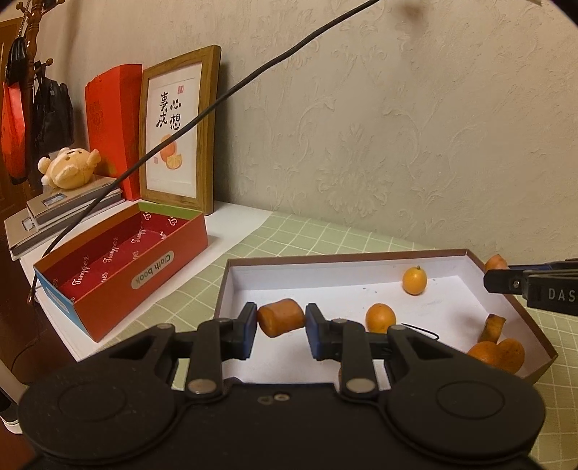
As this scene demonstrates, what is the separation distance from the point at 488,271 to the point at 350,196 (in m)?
0.32

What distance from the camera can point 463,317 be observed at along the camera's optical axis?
26.9 cm

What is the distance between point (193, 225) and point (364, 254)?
23.9cm

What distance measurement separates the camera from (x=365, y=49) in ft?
1.10

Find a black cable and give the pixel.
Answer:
[254, 73]

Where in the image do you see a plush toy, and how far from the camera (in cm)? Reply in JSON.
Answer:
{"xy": [69, 170], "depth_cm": 50.7}

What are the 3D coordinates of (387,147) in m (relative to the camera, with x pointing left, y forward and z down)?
(-0.170, 0.399, -0.160)

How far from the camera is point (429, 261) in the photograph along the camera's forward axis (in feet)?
1.05

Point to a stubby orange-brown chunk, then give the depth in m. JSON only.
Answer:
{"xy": [280, 321], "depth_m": 0.144}

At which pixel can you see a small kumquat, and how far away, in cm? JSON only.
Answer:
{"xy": [414, 280], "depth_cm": 29.8}

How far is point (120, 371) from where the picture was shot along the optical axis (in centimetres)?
5.9

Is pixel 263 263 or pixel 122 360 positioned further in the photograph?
pixel 263 263

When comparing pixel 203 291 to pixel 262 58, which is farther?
pixel 262 58

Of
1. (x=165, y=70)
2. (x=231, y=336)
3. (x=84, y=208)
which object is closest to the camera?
(x=231, y=336)

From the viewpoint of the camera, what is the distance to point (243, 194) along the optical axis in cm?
57.8

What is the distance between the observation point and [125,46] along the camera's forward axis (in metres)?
0.54

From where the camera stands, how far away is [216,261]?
38.6cm

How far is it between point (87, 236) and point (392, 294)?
470mm

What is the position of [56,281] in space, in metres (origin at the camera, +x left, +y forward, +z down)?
(0.357, 0.309, 0.056)

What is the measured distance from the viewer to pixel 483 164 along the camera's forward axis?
12.96 inches

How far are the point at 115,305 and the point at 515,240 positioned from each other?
0.61m
